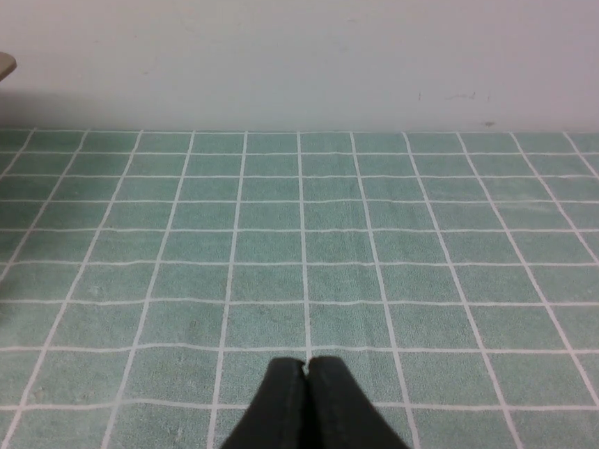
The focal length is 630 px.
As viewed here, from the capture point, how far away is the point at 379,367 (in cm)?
33.8

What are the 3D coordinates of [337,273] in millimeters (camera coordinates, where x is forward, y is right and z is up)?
(407, 24, -32)

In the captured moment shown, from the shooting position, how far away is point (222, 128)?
1.965 feet

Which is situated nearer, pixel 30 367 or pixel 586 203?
pixel 30 367

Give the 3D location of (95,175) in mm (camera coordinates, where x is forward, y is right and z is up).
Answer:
(518, -168, 40)

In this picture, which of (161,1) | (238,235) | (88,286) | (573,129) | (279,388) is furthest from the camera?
(573,129)

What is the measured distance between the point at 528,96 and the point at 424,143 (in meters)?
0.105

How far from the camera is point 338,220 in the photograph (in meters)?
0.461

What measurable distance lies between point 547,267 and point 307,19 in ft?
0.933

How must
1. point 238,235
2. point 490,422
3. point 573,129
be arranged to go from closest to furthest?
point 490,422, point 238,235, point 573,129

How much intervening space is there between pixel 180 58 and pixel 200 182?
12.7 cm

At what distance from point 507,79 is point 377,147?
0.434ft

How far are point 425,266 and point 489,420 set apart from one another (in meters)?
0.126

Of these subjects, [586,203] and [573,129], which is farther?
[573,129]

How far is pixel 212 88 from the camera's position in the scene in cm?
57.7

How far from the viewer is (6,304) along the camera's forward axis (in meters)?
0.381

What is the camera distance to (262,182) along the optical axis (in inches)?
20.13

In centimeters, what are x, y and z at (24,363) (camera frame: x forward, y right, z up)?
(33.9, -14.9, -7.5)

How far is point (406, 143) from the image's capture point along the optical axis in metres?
0.570

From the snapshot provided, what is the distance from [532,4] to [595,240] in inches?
8.54

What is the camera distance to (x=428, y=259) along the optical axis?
1.381 feet

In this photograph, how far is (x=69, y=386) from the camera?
0.326 metres

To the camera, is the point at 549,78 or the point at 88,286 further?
the point at 549,78
